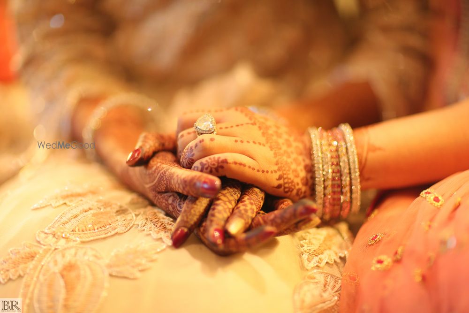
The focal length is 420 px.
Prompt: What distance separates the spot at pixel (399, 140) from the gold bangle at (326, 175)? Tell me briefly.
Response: Roughly 5.8 centimeters in a straight line.

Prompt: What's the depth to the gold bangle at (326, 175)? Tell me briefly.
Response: About 29.4 centimeters from the camera.

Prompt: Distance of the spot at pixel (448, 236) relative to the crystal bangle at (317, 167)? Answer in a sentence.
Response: It's about 9.7 centimeters.

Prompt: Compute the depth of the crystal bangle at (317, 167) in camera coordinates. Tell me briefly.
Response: 29.3 centimeters from the camera.

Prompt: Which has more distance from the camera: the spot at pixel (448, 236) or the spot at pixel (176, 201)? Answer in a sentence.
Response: The spot at pixel (176, 201) is the more distant one.

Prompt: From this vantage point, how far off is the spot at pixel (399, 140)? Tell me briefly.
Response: Maybe 29.9 centimeters.

